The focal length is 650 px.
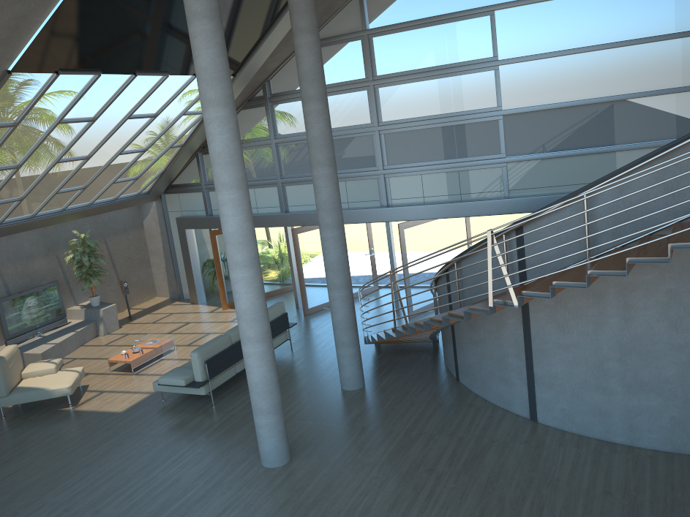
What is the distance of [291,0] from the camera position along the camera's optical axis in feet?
29.3

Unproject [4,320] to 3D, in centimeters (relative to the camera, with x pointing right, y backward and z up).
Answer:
(-712, -1350, -130)

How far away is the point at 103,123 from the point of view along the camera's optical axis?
11.2 metres

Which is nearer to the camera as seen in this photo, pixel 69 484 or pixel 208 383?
pixel 69 484

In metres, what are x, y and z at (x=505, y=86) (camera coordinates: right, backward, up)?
(2.95, -11.97, 3.17)

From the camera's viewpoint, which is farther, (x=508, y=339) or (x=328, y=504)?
(x=508, y=339)

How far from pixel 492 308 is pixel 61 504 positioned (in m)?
5.61

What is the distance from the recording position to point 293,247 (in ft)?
46.2

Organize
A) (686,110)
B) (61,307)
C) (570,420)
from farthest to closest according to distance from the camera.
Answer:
(61,307), (686,110), (570,420)

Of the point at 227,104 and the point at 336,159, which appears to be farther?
the point at 336,159

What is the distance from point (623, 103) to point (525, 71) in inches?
70.5

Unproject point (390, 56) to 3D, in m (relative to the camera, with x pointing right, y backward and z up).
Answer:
(0.88, -12.65, 3.93)

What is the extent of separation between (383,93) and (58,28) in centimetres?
647

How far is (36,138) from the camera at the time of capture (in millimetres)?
10347

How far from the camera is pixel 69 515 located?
7525mm

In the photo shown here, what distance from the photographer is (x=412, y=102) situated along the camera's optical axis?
1268cm

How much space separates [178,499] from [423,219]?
286 inches

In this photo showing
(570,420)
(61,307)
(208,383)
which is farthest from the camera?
(61,307)

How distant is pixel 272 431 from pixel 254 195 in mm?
8039

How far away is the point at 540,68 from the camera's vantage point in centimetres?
1169

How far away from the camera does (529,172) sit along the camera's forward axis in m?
12.2

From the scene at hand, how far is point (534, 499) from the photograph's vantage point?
6701 millimetres

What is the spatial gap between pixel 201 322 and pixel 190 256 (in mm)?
2174
